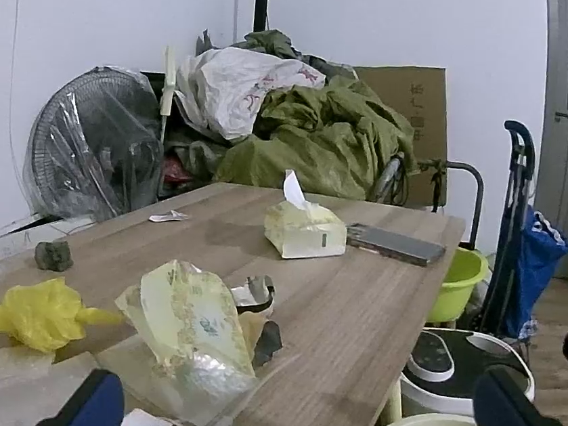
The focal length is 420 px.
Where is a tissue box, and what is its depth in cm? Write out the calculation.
Location: (311, 231)
Opposite edges: (305, 205), (305, 257)
Size in pixels = 257 - 205 = 52 px
Real size ~ 7.2 cm
Depth = focal length * real size / size in pixels = 420 * 7.2 / 52 = 58.2 cm
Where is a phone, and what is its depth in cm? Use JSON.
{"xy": [371, 238], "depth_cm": 62.7}
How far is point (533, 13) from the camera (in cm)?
168.9
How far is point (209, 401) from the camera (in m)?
0.266
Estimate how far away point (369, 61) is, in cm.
200.5
